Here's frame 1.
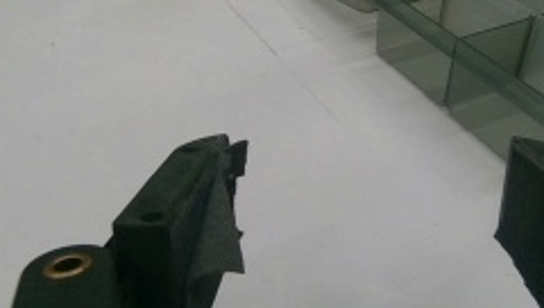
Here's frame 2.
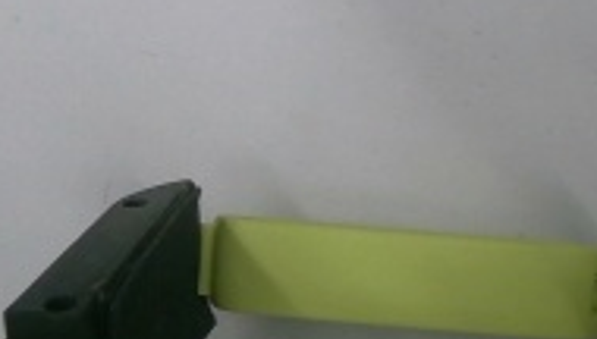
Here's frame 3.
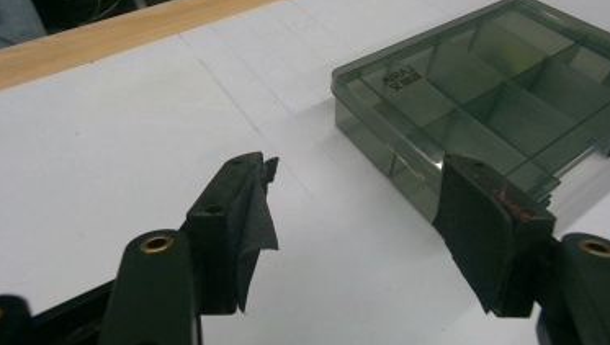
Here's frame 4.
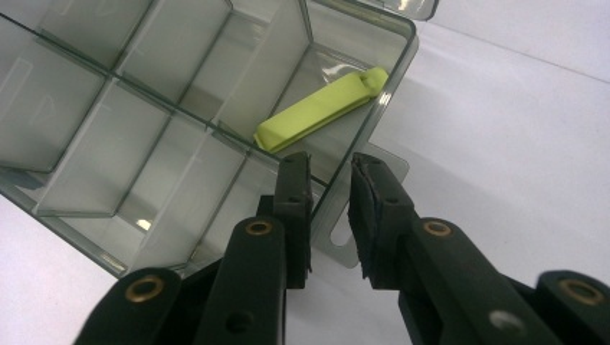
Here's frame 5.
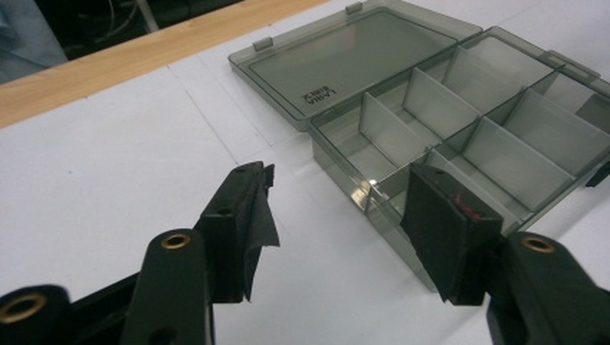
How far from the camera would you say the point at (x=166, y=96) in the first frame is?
The camera sees the point at (x=166, y=96) in the first frame at a depth of 258 millimeters.

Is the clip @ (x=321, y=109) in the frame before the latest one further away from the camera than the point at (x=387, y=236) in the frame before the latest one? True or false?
True.

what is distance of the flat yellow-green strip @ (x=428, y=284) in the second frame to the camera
The flat yellow-green strip @ (x=428, y=284) in the second frame lies at roughly 85 millimeters from the camera.

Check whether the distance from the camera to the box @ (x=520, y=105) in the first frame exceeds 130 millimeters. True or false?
True.

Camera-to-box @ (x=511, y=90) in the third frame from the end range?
The depth of the box @ (x=511, y=90) in the third frame from the end is 230 millimeters.

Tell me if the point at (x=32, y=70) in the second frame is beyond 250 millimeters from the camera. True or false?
False.

